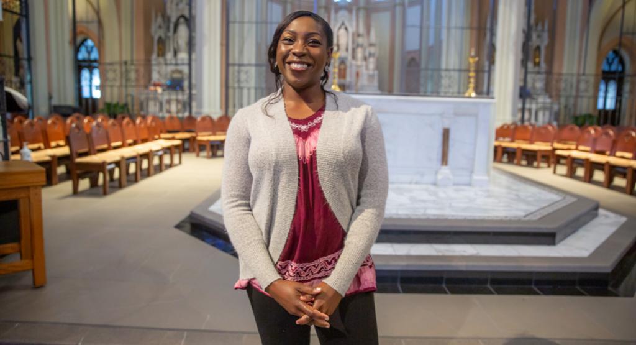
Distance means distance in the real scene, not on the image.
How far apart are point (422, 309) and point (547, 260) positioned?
4.35 ft

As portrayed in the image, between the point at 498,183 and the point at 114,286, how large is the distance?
17.2 feet

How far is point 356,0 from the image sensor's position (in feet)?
63.8

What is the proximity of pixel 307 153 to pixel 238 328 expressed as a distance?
1.71 metres

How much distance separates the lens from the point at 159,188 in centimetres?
691

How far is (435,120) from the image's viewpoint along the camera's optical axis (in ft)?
20.6

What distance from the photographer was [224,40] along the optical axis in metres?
14.4

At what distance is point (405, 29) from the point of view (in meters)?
18.4

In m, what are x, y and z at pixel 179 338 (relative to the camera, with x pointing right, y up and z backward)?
(-0.74, -0.88, -2.61)

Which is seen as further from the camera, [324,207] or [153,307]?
[153,307]

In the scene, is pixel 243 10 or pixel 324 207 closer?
pixel 324 207

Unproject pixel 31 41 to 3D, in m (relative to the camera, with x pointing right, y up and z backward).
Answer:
(-7.02, 3.22, -12.00)

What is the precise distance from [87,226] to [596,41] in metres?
16.4

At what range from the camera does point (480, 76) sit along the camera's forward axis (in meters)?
15.9

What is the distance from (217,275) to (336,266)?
2.42 meters

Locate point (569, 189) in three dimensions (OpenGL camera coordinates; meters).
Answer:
(3.75, -0.25, -7.28)

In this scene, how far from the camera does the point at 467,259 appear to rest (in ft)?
12.3

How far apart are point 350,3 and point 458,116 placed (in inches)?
548

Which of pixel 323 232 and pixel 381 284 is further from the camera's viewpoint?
pixel 381 284

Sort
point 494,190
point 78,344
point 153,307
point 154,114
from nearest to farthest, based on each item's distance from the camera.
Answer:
point 78,344 → point 153,307 → point 494,190 → point 154,114

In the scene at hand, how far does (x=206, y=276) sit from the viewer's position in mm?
3551

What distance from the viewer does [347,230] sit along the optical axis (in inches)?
55.4

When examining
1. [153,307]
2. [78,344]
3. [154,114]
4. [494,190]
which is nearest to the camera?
[78,344]
